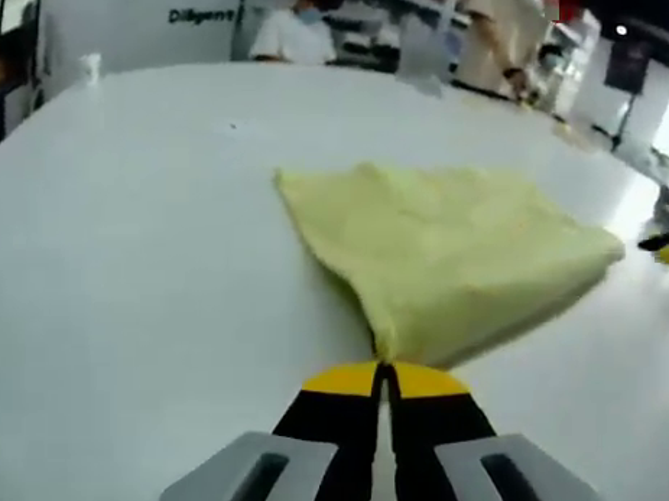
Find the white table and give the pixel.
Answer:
(97, 272)

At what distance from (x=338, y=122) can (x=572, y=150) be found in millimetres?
820

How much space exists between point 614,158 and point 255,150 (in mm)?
1688

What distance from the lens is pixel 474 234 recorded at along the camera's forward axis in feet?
0.770

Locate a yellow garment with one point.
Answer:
(451,250)

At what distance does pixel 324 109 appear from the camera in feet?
1.589

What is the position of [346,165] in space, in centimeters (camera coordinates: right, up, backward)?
(1.2, 9.3, -32.8)

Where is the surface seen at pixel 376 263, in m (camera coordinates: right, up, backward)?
(0.027, -0.008, -0.196)

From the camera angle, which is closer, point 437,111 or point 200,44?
point 437,111

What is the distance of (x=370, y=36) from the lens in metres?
2.130

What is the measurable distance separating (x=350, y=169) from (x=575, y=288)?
0.259 metres

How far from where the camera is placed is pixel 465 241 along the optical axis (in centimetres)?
22.2

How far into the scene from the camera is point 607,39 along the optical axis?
8.086 ft

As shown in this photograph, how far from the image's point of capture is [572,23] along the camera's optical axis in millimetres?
2460

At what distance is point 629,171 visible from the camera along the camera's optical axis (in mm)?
873

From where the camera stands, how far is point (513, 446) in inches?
2.01

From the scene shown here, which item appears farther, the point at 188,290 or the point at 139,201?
the point at 139,201

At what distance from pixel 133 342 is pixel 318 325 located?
0.109 metres

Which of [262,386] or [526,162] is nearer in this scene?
[262,386]
